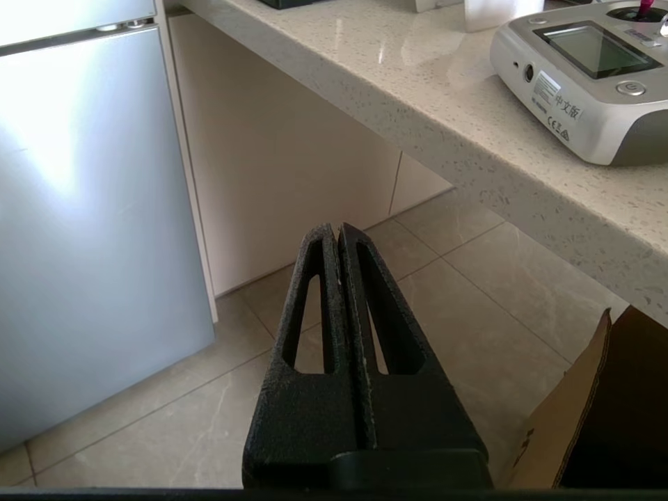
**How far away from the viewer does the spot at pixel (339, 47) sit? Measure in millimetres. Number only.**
428

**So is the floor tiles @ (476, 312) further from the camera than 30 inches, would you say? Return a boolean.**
true

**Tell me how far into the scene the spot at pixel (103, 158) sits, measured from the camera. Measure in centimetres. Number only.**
64.8

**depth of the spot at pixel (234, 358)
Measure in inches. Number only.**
42.7

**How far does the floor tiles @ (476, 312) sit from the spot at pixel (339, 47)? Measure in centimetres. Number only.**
95.0

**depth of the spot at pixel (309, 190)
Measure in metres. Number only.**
1.085

